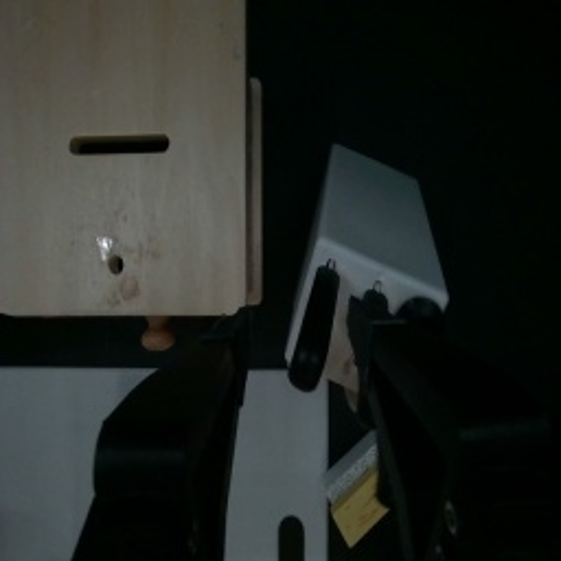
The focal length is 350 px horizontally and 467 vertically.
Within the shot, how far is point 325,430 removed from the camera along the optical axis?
1.015ft

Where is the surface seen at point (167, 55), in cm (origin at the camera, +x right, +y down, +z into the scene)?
(-6.8, -10.0, 20.4)

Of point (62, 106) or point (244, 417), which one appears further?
point (244, 417)

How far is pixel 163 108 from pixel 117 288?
8.5cm

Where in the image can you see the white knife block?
(378,229)

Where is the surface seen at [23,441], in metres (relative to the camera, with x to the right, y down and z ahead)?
(-0.246, 0.116, 0.323)

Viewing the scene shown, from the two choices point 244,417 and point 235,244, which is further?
point 244,417

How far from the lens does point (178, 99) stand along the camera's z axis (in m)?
0.203

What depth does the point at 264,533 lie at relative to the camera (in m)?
0.311

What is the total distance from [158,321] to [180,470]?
19.5 cm

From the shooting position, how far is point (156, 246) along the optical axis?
0.204 m

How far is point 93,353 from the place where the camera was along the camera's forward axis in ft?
1.055

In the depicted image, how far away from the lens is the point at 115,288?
0.205 metres

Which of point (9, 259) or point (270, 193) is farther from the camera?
point (270, 193)

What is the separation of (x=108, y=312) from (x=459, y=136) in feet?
0.999

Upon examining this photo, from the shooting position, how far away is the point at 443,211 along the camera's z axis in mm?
308

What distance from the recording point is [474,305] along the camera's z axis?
0.306 metres
